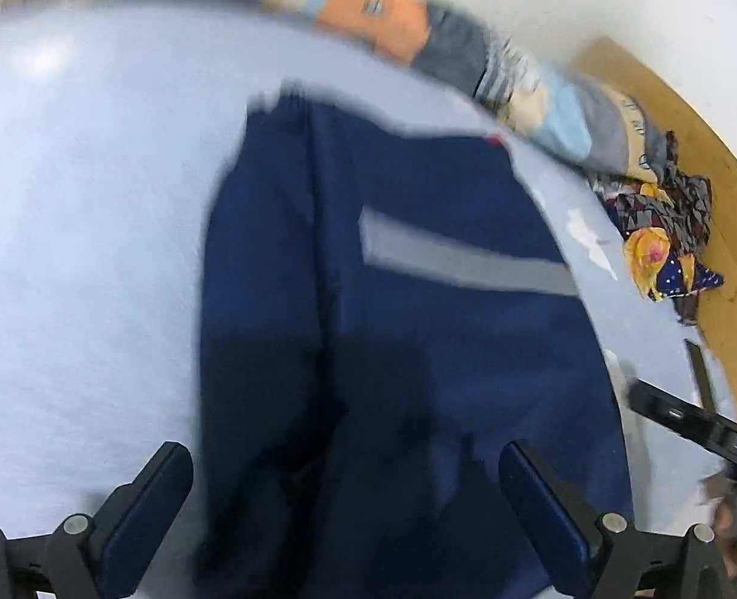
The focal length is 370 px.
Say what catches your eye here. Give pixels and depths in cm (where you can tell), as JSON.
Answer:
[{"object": "navy garment", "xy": [395, 377]}, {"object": "crumpled patterned cloth", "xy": [660, 233], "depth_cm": 61.7}, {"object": "light-blue bed sheet", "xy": [33, 305], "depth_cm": 12.8}]

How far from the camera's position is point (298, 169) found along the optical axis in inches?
9.47

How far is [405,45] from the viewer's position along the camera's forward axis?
1.721 ft

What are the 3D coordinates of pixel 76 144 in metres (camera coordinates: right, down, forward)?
(-0.203, -0.117, 0.185)

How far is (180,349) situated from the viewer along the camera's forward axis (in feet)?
0.53

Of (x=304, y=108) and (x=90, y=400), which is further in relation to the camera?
(x=304, y=108)

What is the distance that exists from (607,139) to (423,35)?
18.65 inches

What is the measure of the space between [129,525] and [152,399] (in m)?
0.10

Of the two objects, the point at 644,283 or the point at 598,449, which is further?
the point at 644,283

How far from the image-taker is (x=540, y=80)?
617 millimetres

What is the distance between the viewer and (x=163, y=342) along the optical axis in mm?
157

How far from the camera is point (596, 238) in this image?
56.4cm

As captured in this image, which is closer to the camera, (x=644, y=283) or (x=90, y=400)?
(x=90, y=400)

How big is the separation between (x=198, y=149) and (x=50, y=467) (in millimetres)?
222

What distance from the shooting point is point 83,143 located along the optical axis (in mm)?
188

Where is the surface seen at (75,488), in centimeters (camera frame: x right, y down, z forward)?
(-12.2, 7.5, 10.3)

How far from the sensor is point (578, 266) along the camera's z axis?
0.44m

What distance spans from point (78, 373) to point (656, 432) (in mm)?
595
